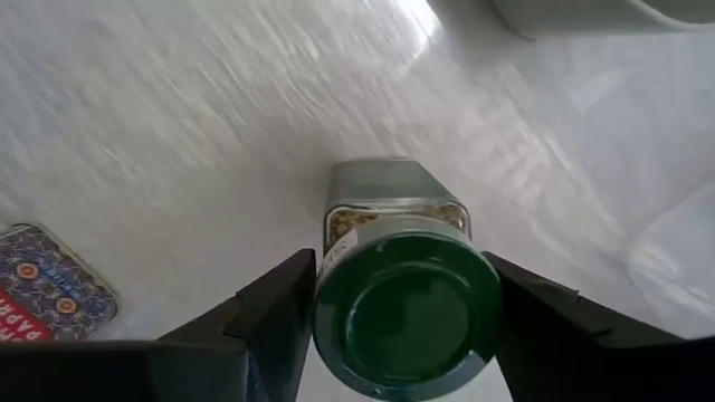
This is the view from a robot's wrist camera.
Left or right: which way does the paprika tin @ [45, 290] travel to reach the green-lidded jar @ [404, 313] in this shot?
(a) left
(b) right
b
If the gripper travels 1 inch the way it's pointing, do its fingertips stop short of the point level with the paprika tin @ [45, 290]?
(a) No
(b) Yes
b
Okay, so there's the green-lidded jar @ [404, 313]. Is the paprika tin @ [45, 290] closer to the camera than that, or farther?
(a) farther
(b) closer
a
